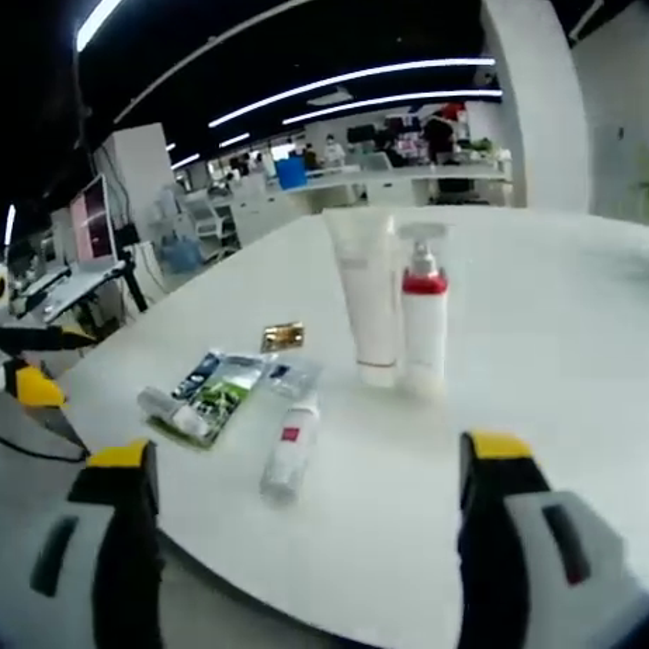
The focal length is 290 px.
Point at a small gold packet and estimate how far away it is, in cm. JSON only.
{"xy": [287, 336], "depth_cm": 43.4}
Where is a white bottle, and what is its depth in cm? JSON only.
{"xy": [284, 472], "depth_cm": 20.4}
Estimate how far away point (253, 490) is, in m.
0.221
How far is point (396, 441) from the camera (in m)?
0.237
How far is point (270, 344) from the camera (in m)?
0.424
